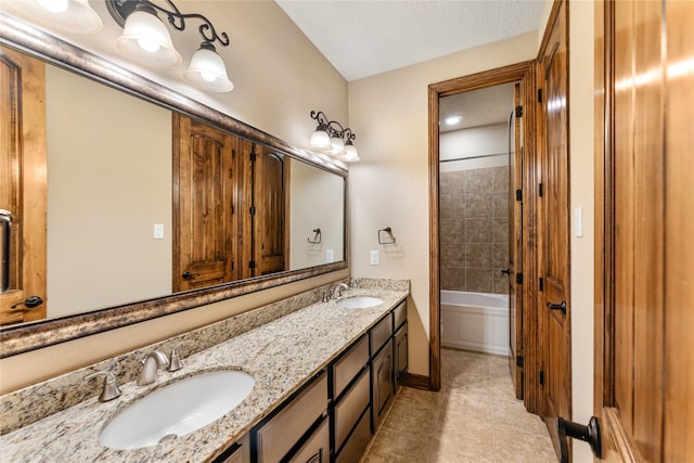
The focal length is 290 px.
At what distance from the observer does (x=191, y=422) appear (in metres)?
0.98

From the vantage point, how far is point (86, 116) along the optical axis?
0.92 metres

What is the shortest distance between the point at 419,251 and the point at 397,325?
63cm

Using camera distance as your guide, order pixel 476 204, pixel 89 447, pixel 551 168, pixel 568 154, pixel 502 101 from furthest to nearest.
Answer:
pixel 476 204, pixel 502 101, pixel 551 168, pixel 568 154, pixel 89 447

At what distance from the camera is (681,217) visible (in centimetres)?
32

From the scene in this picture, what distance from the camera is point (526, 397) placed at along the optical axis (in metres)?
2.06

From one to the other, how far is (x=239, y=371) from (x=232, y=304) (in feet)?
1.36

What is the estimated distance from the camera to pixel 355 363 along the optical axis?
1.45 meters

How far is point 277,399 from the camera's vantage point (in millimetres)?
877

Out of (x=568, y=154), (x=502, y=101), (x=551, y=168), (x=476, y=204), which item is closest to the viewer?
(x=568, y=154)

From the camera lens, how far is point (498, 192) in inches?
141

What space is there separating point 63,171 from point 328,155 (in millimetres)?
1659

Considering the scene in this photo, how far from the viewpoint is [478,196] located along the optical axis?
3.70 meters

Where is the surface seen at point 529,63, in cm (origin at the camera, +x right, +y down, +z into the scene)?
(130, -119, 203)

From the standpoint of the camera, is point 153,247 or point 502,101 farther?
point 502,101

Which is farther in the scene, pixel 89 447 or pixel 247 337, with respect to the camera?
pixel 247 337

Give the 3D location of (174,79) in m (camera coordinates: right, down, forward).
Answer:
(-0.71, -0.62, 1.17)

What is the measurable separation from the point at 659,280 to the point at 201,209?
1382 mm

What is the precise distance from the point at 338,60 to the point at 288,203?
4.35 feet

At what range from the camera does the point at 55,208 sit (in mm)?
846

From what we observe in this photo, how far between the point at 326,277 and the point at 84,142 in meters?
1.67

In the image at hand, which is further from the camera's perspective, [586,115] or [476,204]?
[476,204]

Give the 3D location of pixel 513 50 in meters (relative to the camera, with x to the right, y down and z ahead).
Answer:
(1.22, -1.32, 2.09)
